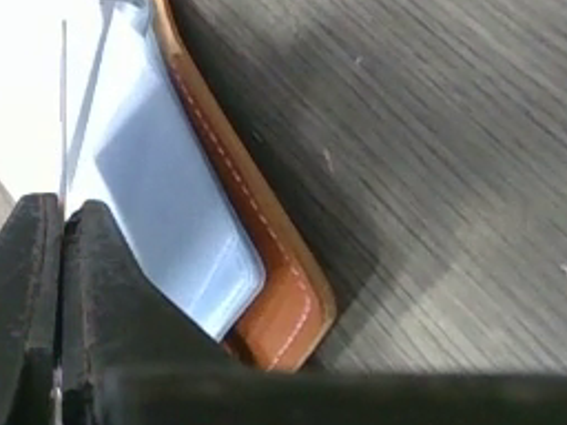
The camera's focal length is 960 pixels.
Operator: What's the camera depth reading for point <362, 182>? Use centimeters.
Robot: 16.6
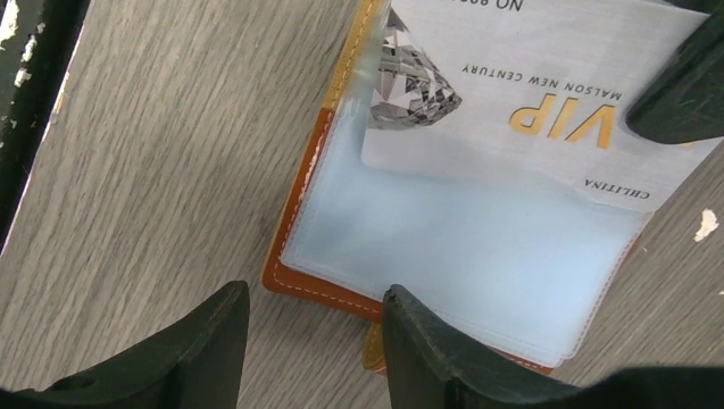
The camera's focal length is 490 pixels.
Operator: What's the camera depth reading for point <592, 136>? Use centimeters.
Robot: 13.4
